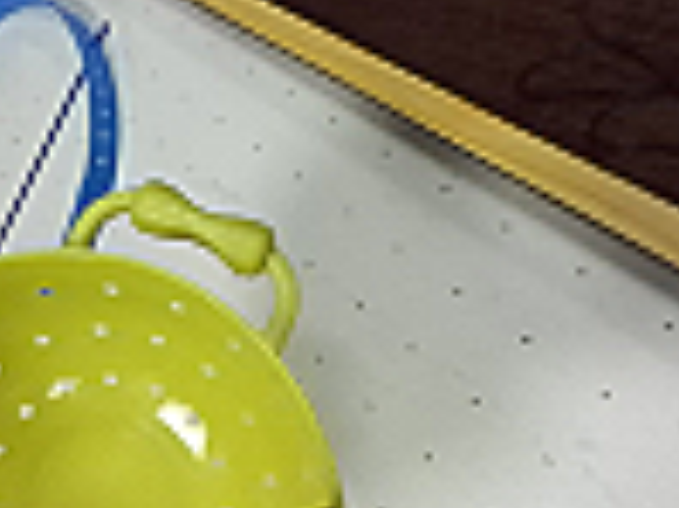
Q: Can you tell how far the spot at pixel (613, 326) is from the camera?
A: Roughly 18.9 cm.
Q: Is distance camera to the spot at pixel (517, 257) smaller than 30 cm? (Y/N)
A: Y.
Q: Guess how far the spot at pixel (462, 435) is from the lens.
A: Roughly 20.4 cm.
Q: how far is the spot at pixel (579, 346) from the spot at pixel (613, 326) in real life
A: Roughly 1.1 cm.
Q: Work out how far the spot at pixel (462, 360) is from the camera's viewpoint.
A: Roughly 20.7 cm.
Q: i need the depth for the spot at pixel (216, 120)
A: Roughly 27.0 cm.
